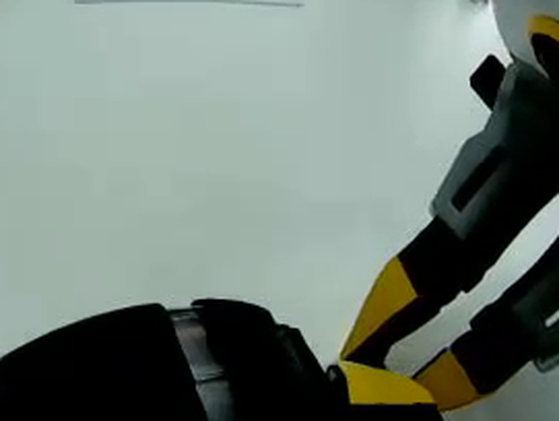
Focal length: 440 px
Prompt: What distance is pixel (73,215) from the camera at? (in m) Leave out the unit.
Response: 0.20

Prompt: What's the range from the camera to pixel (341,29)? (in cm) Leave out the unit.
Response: 52

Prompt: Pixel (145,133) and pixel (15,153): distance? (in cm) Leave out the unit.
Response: 8

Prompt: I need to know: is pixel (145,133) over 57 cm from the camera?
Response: no

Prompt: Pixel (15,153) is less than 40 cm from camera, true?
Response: yes

